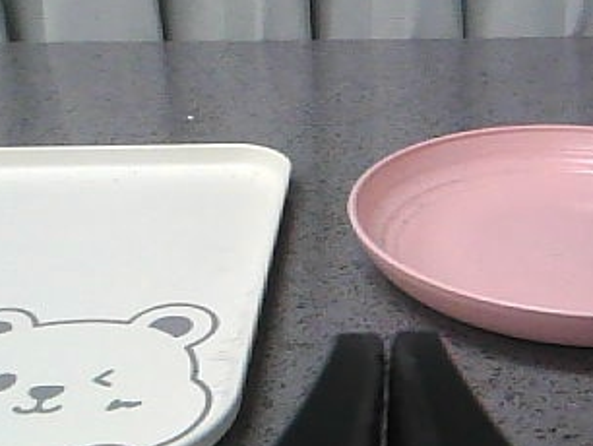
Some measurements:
**Which one is farther, camera-wise: the spot at pixel <530, 119> or the spot at pixel <586, 425>?**
the spot at pixel <530, 119>

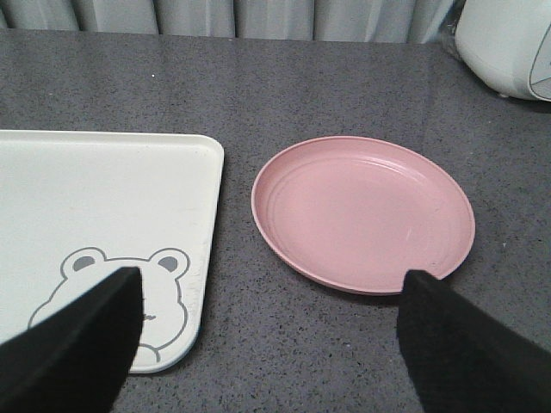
**Which one is farther, camera-wise: the spot at pixel <481, 141> or the spot at pixel <293, 30>?**
the spot at pixel <293, 30>

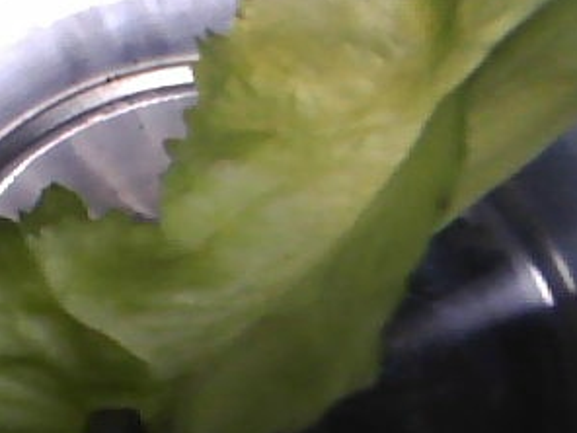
**Which one is farther, camera-wise: the spot at pixel <266, 311> or the spot at pixel <523, 264>?**
the spot at pixel <523, 264>

